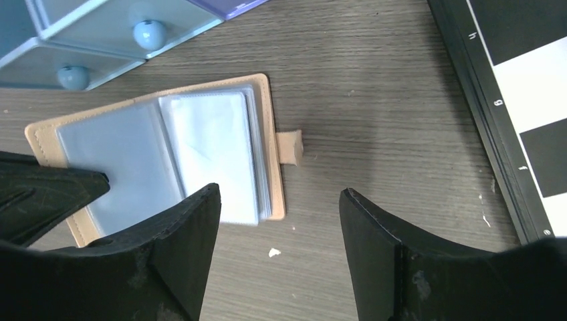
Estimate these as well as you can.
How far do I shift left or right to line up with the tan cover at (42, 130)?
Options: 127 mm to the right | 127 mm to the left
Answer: 127 mm to the left
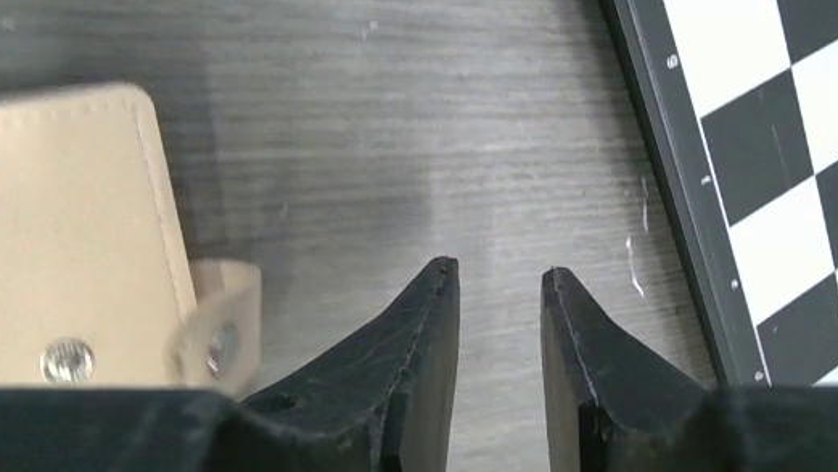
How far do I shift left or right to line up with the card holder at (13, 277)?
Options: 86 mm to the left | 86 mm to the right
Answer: 86 mm to the left
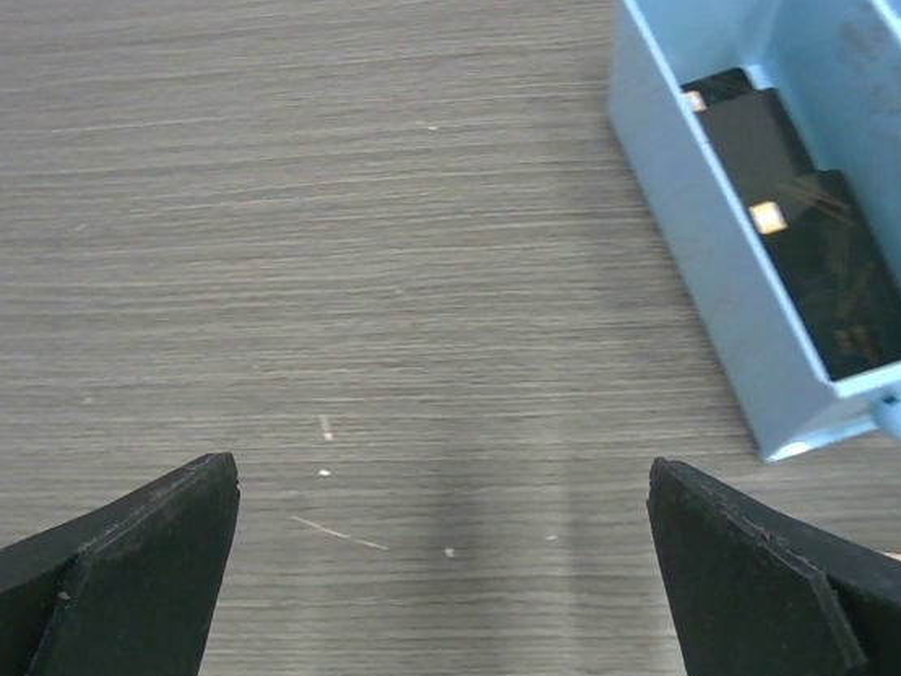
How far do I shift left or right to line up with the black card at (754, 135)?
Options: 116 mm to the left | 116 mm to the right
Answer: 116 mm to the right
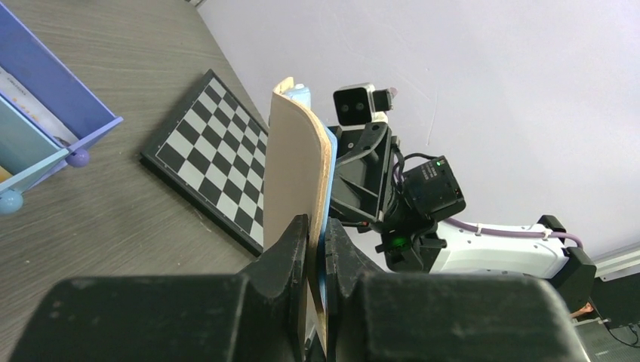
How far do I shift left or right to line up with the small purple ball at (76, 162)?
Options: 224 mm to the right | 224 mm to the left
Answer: 224 mm to the left
